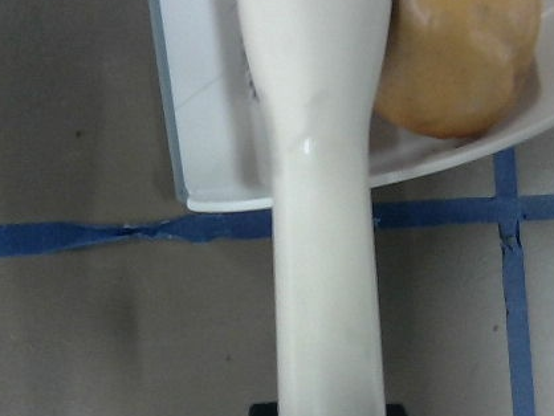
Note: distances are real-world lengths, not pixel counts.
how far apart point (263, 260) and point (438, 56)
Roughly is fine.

about 90 mm

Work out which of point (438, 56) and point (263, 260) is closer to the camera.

point (438, 56)

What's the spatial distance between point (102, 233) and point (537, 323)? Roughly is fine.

about 171 mm

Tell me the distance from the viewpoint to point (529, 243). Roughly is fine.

about 246 mm

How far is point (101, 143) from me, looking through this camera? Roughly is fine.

about 205 mm

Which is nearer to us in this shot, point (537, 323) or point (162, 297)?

point (162, 297)

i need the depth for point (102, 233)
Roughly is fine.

about 203 mm

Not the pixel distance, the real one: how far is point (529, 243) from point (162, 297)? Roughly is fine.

about 146 mm

